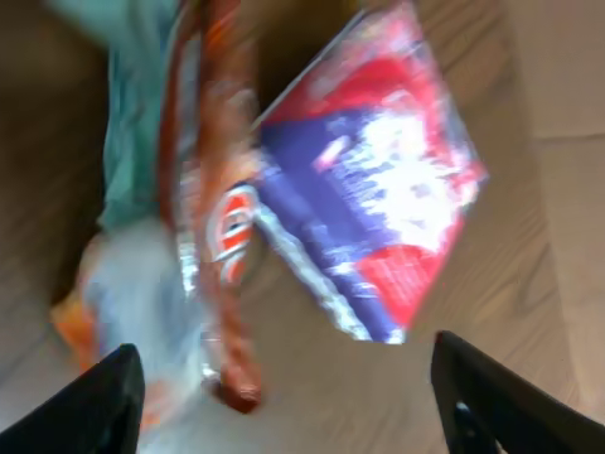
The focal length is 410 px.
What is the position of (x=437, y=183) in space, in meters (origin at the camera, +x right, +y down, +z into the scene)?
(0.068, -0.022, 0.209)

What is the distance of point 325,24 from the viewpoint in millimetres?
238

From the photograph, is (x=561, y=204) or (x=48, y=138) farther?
(x=561, y=204)

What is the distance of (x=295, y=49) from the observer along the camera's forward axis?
0.742 ft

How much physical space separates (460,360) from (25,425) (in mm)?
76

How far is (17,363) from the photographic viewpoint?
0.155 m

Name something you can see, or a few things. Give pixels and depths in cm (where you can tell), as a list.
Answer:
- orange packet (212, 215)
- red-blue packet (382, 178): 18.7 cm

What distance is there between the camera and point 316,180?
17.1 cm

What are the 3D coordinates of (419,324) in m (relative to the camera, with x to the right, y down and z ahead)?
(0.089, 0.075, 0.318)

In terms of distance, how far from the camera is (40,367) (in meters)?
0.161

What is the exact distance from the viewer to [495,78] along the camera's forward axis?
1.168 feet

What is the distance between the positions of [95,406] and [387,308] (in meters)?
0.158

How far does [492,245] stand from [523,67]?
0.536ft

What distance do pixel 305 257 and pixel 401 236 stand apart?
0.155 feet

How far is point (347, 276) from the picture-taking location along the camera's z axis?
192mm

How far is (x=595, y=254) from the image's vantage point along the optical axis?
1.395ft

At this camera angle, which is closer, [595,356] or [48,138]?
[48,138]

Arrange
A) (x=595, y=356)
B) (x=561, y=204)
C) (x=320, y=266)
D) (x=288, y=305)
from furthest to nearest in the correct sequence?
(x=595, y=356), (x=561, y=204), (x=288, y=305), (x=320, y=266)
